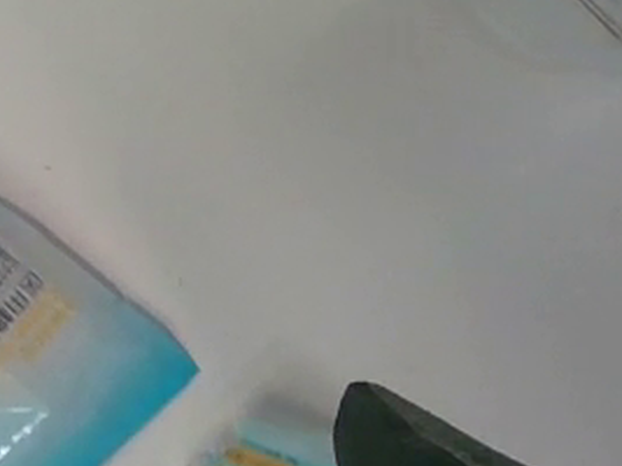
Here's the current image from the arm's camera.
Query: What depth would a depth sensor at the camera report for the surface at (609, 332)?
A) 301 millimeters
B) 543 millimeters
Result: A)
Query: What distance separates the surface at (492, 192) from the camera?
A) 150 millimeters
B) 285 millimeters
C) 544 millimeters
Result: B)
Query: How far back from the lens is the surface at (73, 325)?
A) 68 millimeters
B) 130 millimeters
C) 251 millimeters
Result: C)
